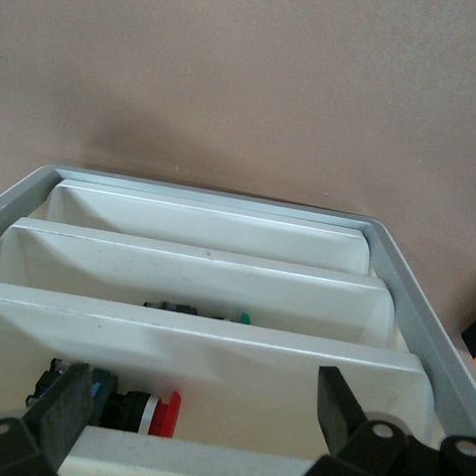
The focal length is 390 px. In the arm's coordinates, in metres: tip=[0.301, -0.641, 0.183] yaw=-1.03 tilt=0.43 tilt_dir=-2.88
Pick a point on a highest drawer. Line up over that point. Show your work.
Highest drawer: at (226, 461)
Going straight down, the gripper lands at: (205, 387)
Error right in the image ≈ 0.013 m
Error up in the image ≈ -0.004 m
Image right, in the arm's axes = (cos(yaw), sin(yaw)) = (cos(-1.03), sin(-1.03)) = (0.515, -0.857)
Image up, in the arm's axes = (-sin(yaw), cos(yaw)) = (0.857, 0.515)
Move = error right × image right + error up × image up = 0.013 × (0.515, -0.857) + (-0.004) × (0.857, 0.515) = (0.003, -0.013) m
New position = tip + move = (0.301, -0.641) + (0.003, -0.013) = (0.304, -0.654) m
Distance to move = √(0.003² + (-0.013)²) = 0.013 m
Lined up before the move (within 0.02 m)? 0.013 < 0.02, so yes
